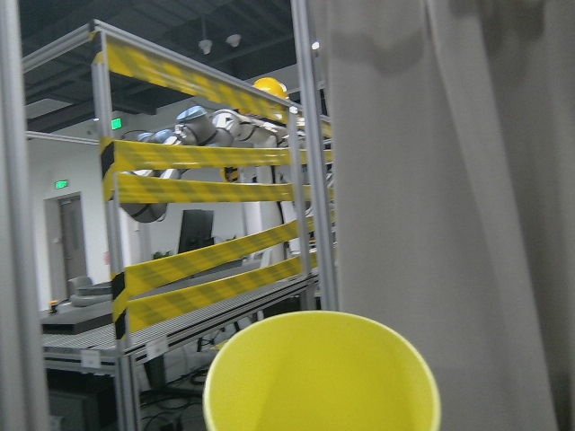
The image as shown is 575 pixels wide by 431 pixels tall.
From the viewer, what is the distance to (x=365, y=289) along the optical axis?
74.3 cm

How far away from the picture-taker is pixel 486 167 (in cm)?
63.2

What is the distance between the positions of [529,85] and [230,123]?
146.8 centimetres

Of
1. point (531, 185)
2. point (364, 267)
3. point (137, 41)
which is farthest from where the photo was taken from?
point (137, 41)

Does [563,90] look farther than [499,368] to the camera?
No

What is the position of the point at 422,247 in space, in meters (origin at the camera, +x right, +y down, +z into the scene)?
(0.232, 0.052, 0.715)

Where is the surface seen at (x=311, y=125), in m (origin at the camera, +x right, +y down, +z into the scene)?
(0.045, -0.174, 0.787)

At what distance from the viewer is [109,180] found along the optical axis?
116.7 centimetres

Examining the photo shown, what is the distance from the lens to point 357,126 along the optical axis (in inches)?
29.49

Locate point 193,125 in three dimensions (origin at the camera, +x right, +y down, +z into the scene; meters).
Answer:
(-0.396, -0.388, 1.756)

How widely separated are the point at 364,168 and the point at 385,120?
3.60 inches

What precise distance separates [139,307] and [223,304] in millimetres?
403

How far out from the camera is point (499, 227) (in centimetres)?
62.6

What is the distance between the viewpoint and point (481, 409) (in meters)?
0.679

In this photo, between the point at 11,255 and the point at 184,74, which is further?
the point at 184,74

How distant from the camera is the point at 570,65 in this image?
0.574 metres

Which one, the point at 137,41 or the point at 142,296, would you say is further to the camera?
the point at 142,296

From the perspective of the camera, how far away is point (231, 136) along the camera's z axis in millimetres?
1928

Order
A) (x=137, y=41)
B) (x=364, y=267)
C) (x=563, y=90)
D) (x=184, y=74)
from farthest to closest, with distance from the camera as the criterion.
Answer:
1. (x=184, y=74)
2. (x=137, y=41)
3. (x=364, y=267)
4. (x=563, y=90)

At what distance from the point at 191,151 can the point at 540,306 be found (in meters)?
1.246

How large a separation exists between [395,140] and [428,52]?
0.500 feet

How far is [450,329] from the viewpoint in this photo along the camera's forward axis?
70.0cm

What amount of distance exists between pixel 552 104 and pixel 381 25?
308 mm
